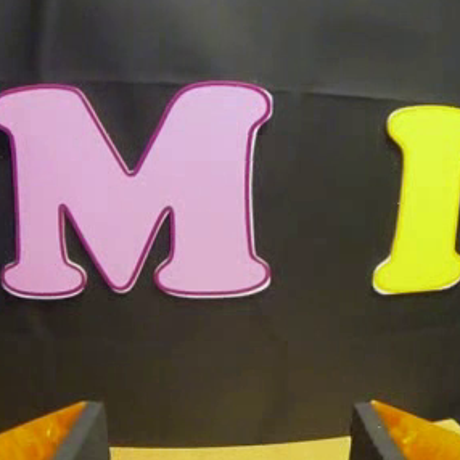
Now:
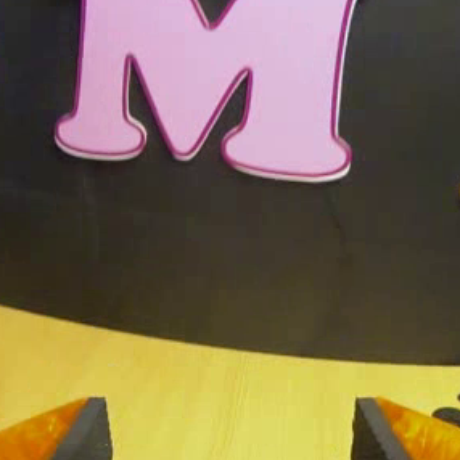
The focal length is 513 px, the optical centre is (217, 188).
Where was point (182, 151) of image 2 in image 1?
[120, 286]
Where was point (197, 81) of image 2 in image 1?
[125, 223]
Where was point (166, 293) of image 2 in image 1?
[124, 408]
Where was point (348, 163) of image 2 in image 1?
[268, 276]
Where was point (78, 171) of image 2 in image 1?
[26, 310]
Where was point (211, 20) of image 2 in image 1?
[131, 167]
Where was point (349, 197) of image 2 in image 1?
[274, 303]
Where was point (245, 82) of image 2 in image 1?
[168, 220]
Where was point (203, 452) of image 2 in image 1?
out of view
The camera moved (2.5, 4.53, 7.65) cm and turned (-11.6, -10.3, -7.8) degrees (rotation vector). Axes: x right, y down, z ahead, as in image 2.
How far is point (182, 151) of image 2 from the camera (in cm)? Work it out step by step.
In image 1: (120, 286)
Lens distortion: too large to triangulate
Depth ≈ 60.8 cm
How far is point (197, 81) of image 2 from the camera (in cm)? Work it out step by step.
In image 1: (125, 223)
Lens distortion: too large to triangulate
Depth ≈ 57.1 cm
